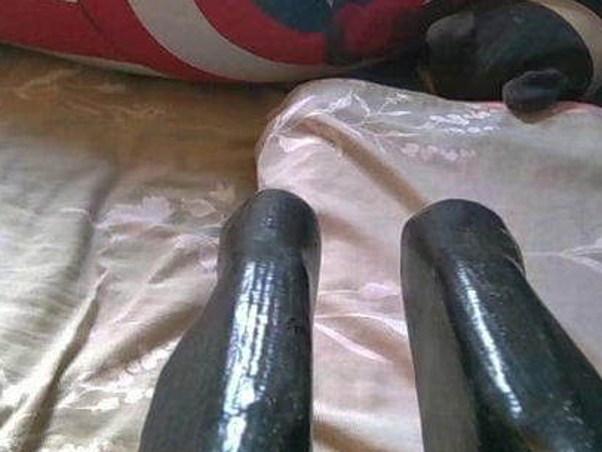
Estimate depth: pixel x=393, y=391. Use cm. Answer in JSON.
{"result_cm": 35.5}
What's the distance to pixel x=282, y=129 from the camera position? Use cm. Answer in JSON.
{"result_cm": 54.3}
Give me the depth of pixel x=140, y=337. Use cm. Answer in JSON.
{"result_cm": 47.0}
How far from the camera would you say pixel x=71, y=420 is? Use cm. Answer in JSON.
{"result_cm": 41.9}
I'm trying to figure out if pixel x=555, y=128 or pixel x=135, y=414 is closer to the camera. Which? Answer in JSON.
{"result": "pixel x=135, y=414"}
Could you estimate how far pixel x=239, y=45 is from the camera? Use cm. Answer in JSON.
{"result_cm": 59.9}
